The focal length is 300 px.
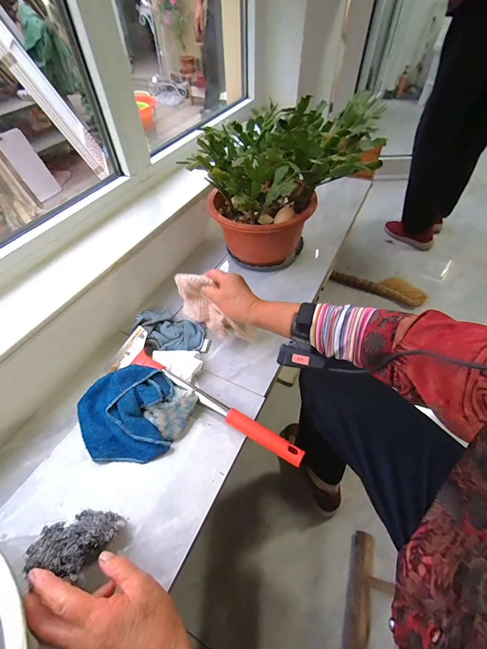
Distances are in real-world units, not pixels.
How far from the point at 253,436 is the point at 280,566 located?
51.7 cm

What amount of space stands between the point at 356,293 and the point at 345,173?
0.82 metres

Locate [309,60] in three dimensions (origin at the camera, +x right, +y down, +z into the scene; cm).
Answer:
(35.5, -141.1, 158.4)

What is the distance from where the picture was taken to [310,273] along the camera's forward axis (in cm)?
67.6

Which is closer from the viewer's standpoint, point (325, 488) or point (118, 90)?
point (118, 90)

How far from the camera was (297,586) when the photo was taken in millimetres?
694

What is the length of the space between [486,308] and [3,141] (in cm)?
276.3

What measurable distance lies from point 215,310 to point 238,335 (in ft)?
0.20

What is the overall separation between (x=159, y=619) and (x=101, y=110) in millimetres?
758

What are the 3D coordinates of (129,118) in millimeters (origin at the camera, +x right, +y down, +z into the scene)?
(-226, -409, 588)

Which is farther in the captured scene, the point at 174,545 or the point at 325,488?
the point at 325,488

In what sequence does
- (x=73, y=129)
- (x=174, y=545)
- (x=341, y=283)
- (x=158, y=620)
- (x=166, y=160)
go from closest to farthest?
(x=158, y=620) < (x=174, y=545) < (x=166, y=160) < (x=341, y=283) < (x=73, y=129)

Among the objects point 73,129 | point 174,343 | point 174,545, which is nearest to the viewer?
point 174,545

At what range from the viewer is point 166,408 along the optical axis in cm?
46.2

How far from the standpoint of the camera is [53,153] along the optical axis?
84.02 inches

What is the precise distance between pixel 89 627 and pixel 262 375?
350 millimetres

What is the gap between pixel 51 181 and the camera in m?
2.23

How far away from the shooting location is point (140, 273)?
619 mm

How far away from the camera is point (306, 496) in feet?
2.62

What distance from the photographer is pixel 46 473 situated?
436 millimetres

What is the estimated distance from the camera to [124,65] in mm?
530

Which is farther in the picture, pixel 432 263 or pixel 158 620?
pixel 432 263

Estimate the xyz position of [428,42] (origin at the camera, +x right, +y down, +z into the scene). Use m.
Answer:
(0.858, -1.308, 1.376)
